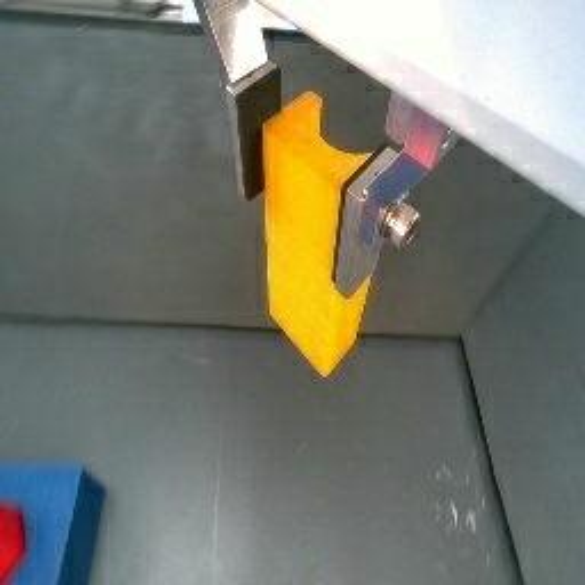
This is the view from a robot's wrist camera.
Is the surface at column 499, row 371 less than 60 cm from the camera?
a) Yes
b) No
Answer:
a)
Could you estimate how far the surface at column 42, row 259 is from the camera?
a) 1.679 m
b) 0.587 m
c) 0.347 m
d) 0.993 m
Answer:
c)
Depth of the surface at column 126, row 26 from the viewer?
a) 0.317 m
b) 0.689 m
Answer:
a)
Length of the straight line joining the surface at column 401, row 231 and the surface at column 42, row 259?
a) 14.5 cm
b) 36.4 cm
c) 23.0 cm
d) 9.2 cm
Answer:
b)
